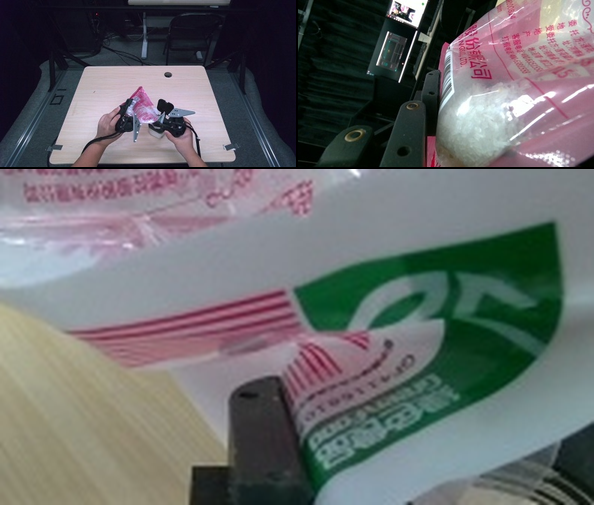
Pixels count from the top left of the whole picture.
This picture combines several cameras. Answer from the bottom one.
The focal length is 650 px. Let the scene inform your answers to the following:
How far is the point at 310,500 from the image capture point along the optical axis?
0.266 feet

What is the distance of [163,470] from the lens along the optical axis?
0.832 feet

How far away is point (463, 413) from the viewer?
0.271ft

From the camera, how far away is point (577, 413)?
79 mm

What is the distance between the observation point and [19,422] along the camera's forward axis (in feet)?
0.966

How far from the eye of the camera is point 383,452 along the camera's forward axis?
8.3 cm

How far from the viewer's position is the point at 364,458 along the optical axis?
0.272 ft

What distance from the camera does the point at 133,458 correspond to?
263 millimetres

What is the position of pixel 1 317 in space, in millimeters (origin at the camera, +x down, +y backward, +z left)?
(-12, -367, 173)

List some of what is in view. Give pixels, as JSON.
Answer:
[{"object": "bag", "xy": [430, 359]}]

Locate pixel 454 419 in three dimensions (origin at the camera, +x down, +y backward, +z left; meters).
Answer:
(0.010, -0.083, -0.019)
